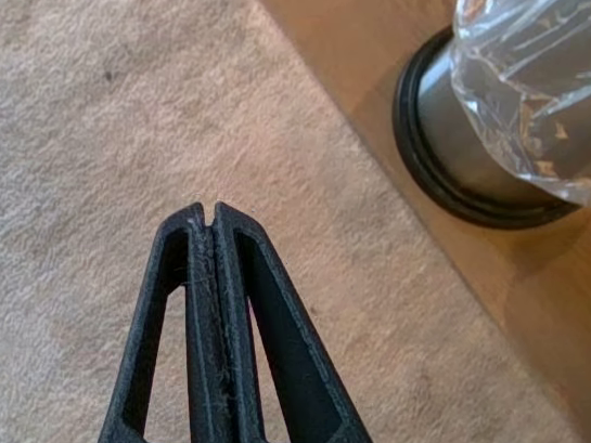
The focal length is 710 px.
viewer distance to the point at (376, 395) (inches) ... 28.2
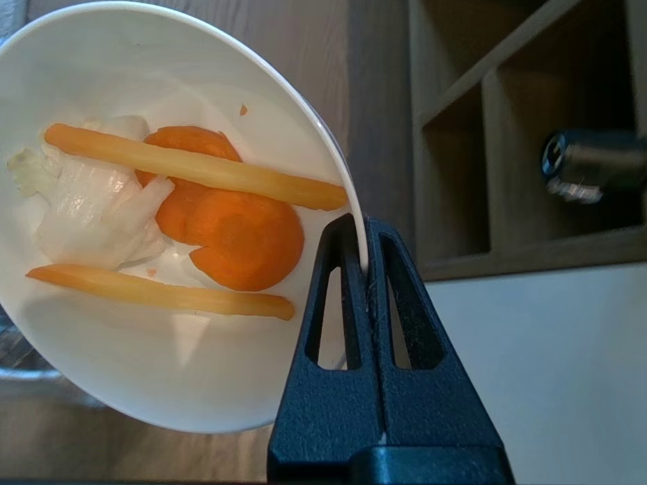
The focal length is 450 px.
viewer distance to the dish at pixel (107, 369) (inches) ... 5.6
